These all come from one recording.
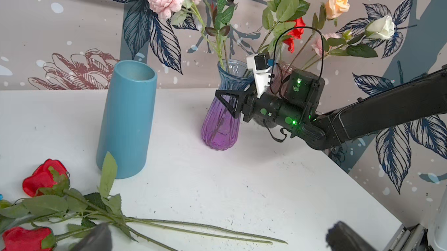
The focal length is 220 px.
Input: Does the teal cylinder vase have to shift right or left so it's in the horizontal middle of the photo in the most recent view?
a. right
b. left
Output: a. right
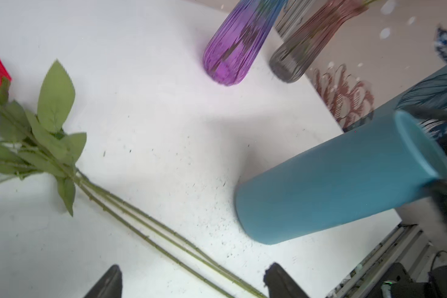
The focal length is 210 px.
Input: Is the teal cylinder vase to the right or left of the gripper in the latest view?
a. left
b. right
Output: b. right
